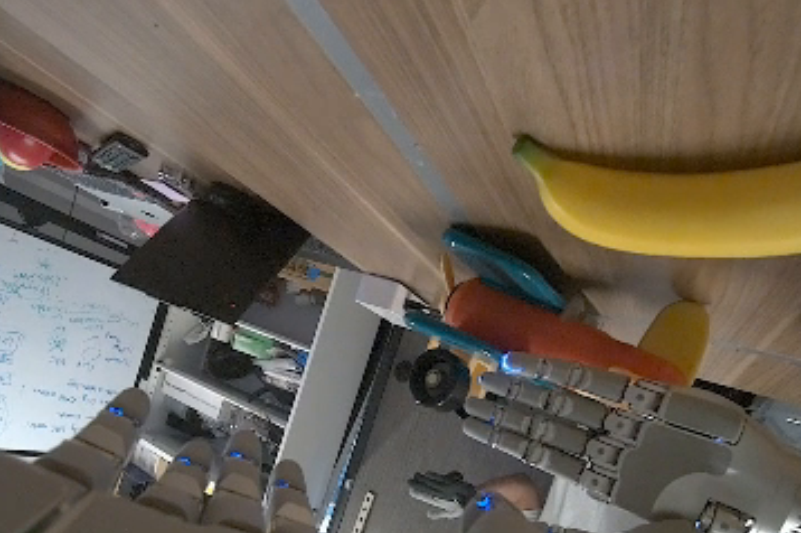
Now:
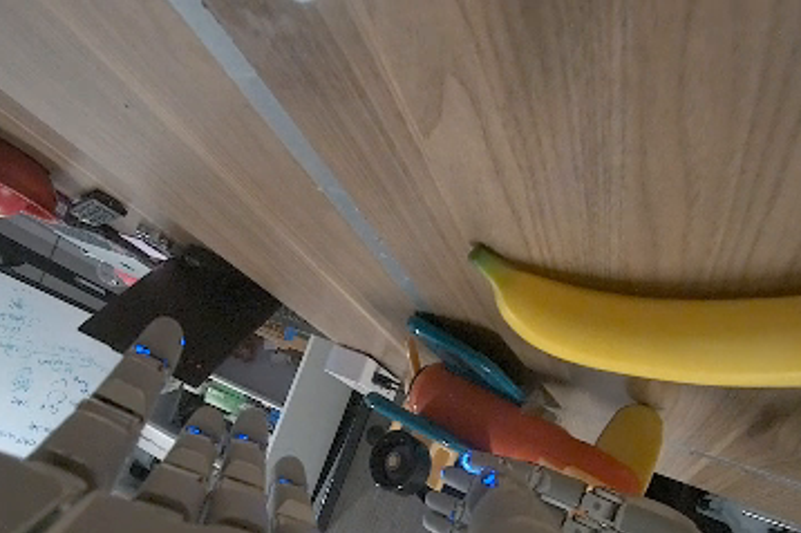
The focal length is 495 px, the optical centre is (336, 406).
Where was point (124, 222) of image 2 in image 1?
[145, 165]
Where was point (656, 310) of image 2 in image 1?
[711, 183]
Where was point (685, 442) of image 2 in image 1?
[732, 338]
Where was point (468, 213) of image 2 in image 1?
[513, 101]
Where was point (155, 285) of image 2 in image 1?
[178, 231]
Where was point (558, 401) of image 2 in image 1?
[598, 309]
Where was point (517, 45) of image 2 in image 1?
out of view
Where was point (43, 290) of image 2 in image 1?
[67, 248]
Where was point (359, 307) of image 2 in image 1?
[391, 227]
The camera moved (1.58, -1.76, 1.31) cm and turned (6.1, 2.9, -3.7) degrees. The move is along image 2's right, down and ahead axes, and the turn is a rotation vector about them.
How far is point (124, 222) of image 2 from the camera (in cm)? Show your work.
Match in image 1: (145, 165)
Lens distortion: small, but non-square pixels can throw off triangulation
Estimated depth ≈ 80.7 cm
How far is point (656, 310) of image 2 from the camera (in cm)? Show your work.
Match in image 1: (711, 183)
Lens distortion: small, but non-square pixels can throw off triangulation
Estimated depth ≈ 23.7 cm
